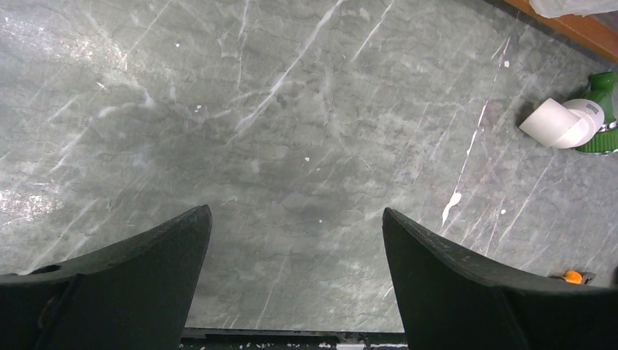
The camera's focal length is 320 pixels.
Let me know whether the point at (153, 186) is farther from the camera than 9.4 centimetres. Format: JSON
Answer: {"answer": true}
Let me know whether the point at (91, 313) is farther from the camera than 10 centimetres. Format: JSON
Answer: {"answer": false}
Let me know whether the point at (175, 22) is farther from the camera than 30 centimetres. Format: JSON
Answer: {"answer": false}
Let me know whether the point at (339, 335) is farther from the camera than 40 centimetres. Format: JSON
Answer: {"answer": false}
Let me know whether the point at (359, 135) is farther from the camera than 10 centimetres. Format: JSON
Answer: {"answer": true}
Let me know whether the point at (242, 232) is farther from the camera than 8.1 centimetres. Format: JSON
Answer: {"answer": true}
